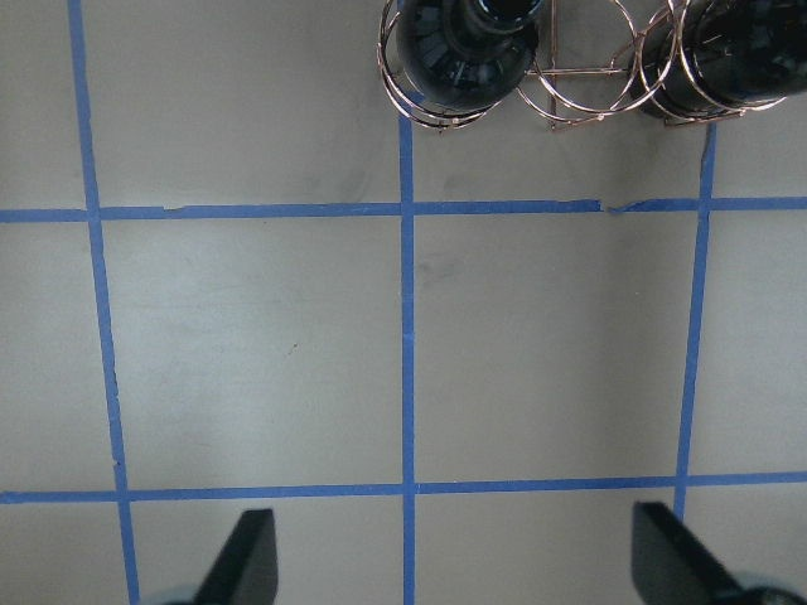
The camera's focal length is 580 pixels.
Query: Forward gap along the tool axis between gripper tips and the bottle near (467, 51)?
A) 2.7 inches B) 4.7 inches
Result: B
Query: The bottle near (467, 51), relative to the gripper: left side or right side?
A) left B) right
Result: B
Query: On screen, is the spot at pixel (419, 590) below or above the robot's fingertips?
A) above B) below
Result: B
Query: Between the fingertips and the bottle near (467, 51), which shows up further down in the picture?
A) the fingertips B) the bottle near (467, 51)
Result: A
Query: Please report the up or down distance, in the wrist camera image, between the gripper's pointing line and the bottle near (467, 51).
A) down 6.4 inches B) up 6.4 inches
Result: B
